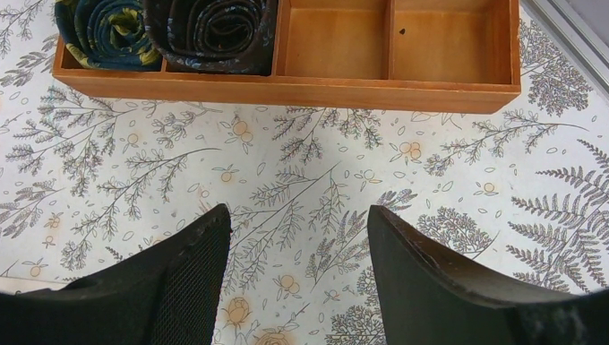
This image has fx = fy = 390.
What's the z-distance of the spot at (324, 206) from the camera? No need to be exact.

~12 in

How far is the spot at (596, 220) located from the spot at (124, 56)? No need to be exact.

~15 in

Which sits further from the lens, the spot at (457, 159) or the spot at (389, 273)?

the spot at (457, 159)

